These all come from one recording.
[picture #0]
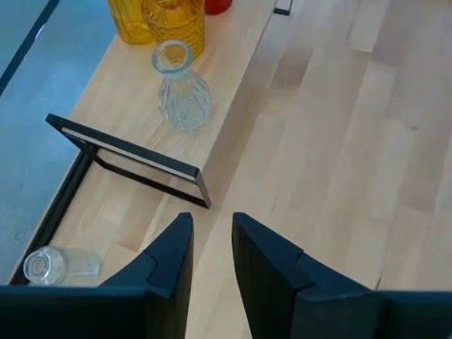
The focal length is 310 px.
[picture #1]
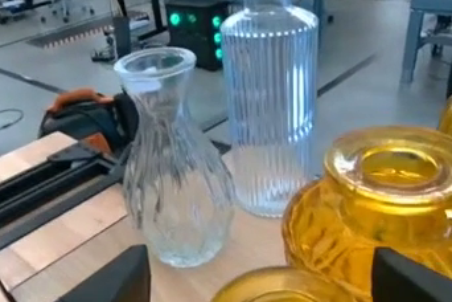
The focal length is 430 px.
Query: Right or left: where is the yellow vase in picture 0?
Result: left
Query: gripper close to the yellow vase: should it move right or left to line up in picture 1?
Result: right
